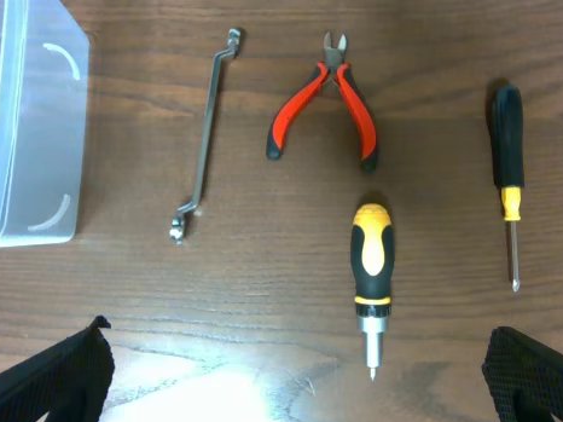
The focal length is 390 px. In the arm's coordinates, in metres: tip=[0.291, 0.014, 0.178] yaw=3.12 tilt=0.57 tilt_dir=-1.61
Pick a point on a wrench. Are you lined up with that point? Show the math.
Wrench: pixel (234, 34)
Where the gripper would land: (292, 302)
Offset right in the image ~ -0.046 m
Offset up in the image ~ 0.201 m
Image right, in the arm's axes = (cos(yaw), sin(yaw)) = (cos(3.12), sin(3.12)) = (-1.000, 0.022)
Image up, in the arm's axes = (-sin(yaw), cos(yaw)) = (-0.022, -1.000)
Move = offset right * image right + offset up * image up = -0.046 * (-1.000, 0.022) + 0.201 * (-0.022, -1.000) = (0.042, -0.202) m
Target = tip + move = (0.291, 0.014) + (0.042, -0.202) = (0.333, -0.188) m
Distance to move = sqrt(0.042**2 + (-0.202)**2) = 0.206 m
Lined up (within 0.02 m)? 0.206 >= 0.02, so no
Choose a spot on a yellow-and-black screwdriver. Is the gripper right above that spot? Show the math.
Yellow-and-black screwdriver: pixel (372, 253)
Where the gripper would land: (292, 302)
Offset right in the image ~ 0.052 m
Offset up in the image ~ 0.034 m
Image right, in the arm's axes = (cos(yaw), sin(yaw)) = (cos(3.12), sin(3.12)) = (-1.000, 0.022)
Image up, in the arm's axes = (-sin(yaw), cos(yaw)) = (-0.022, -1.000)
Move = offset right * image right + offset up * image up = 0.052 * (-1.000, 0.022) + 0.034 * (-0.022, -1.000) = (-0.053, -0.033) m
Target = tip + move = (0.291, 0.014) + (-0.053, -0.033) = (0.238, -0.019) m
Distance to move = sqrt((-0.053)**2 + (-0.033)**2) = 0.062 m
Lined up (within 0.02 m)? 0.062 >= 0.02, so no
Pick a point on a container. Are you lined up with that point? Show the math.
Container: pixel (4, 84)
Where the gripper would land: (292, 302)
Offset right in the image ~ -0.147 m
Offset up in the image ~ 0.114 m
Image right, in the arm's axes = (cos(yaw), sin(yaw)) = (cos(3.12), sin(3.12)) = (-1.000, 0.022)
Image up, in the arm's axes = (-sin(yaw), cos(yaw)) = (-0.022, -1.000)
Move = offset right * image right + offset up * image up = -0.147 * (-1.000, 0.022) + 0.114 * (-0.022, -1.000) = (0.144, -0.117) m
Target = tip + move = (0.291, 0.014) + (0.144, -0.117) = (0.435, -0.103) m
Distance to move = sqrt(0.144**2 + (-0.117)**2) = 0.186 m
Lined up (within 0.02 m)? 0.186 >= 0.02, so no
